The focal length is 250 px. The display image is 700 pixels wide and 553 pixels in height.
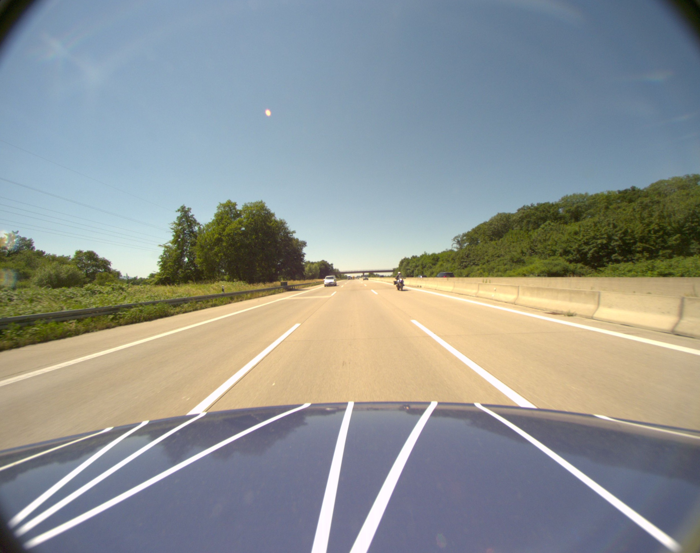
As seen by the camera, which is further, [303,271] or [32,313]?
[303,271]

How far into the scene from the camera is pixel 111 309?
9320 millimetres

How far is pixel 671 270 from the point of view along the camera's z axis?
24.1 meters

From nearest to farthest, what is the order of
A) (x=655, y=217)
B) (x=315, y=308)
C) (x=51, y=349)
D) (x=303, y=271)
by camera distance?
(x=51, y=349) < (x=315, y=308) < (x=655, y=217) < (x=303, y=271)

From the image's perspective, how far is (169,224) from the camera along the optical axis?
4787 centimetres

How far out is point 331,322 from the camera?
892cm

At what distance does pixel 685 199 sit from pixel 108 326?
6988 cm

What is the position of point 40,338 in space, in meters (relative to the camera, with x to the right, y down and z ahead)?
(-8.84, 1.67, 6.98)

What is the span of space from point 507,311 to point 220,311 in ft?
46.3

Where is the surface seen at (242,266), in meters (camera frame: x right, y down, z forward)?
(-15.00, -1.79, 33.72)

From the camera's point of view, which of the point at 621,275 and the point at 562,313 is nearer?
the point at 562,313

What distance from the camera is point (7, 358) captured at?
5.85 m

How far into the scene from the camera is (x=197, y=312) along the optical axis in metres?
13.7

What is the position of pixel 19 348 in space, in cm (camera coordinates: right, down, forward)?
(-868, 180, 642)

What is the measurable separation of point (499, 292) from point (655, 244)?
46.2 m

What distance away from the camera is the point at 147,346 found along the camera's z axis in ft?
21.7

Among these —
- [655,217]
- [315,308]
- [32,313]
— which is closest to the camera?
[32,313]

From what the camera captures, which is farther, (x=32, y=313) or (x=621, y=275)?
(x=621, y=275)

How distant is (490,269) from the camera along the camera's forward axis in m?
56.6

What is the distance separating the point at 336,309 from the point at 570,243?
49.7m

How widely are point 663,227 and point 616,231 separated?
18.4ft

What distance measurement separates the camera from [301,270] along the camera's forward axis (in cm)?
6675

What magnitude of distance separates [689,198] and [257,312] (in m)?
65.7
